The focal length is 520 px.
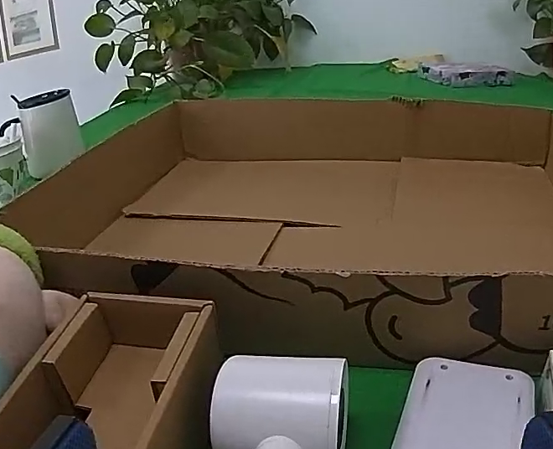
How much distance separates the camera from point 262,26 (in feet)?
4.099

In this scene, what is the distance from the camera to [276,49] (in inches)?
51.99

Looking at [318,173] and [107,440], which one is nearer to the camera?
[107,440]

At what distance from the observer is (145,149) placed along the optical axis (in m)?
0.587

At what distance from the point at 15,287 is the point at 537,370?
30.6 cm

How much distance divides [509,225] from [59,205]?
1.342ft

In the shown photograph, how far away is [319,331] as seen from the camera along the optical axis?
290 millimetres

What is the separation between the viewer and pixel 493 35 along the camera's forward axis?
4.156 feet

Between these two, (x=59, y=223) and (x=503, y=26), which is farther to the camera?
(x=503, y=26)

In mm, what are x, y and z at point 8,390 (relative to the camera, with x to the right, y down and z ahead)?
(-133, 79, 220)

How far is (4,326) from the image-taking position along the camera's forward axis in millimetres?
239

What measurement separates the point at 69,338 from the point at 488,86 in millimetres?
1088

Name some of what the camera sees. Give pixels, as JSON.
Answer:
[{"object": "small open box", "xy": [105, 440]}]

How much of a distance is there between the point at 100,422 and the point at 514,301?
230mm

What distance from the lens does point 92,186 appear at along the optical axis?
48.9 centimetres

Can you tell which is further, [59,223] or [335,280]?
[59,223]

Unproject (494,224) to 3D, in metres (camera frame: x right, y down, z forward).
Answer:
(0.198, -0.002, 0.442)

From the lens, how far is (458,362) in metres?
0.260
